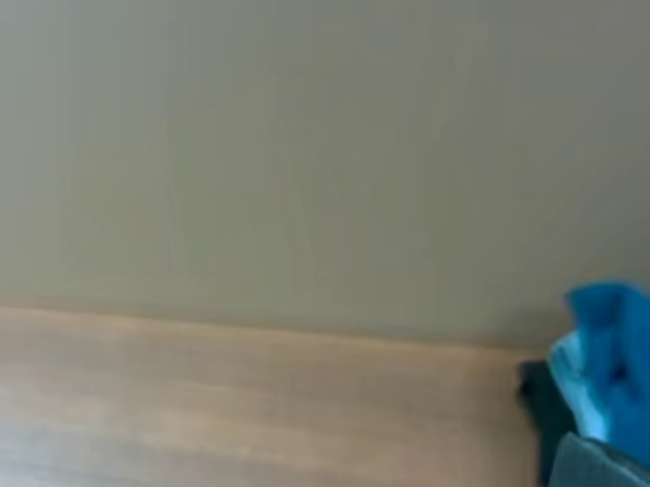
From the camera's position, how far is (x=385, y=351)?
0.608 meters

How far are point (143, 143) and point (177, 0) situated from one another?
139 mm

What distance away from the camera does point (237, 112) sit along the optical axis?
528 millimetres

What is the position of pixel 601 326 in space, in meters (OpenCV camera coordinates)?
(0.188, 0.057, 0.438)

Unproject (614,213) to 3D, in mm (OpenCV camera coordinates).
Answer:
(229, -24, 508)

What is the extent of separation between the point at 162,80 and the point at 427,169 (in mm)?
241

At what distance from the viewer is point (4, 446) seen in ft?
1.698

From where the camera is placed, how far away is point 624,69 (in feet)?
1.468

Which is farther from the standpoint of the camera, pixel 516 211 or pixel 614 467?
pixel 516 211

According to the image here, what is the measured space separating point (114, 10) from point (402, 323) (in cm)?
38.9

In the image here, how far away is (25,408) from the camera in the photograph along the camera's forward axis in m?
0.558

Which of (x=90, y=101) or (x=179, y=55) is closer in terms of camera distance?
(x=179, y=55)

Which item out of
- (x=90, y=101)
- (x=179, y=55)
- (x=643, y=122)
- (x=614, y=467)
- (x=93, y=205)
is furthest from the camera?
(x=93, y=205)

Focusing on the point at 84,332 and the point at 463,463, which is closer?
the point at 463,463

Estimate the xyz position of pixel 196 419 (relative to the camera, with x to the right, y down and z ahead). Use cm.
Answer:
(-11.5, 15.6, 53.7)

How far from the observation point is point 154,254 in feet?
2.083

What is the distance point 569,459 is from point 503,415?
0.460m

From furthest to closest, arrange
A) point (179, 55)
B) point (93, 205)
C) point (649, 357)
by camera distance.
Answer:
1. point (93, 205)
2. point (179, 55)
3. point (649, 357)

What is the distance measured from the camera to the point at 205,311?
0.662 meters

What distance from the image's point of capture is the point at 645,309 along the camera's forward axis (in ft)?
1.383

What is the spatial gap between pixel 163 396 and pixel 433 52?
0.382 meters

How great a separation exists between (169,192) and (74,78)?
0.444ft

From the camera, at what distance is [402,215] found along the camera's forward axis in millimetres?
550
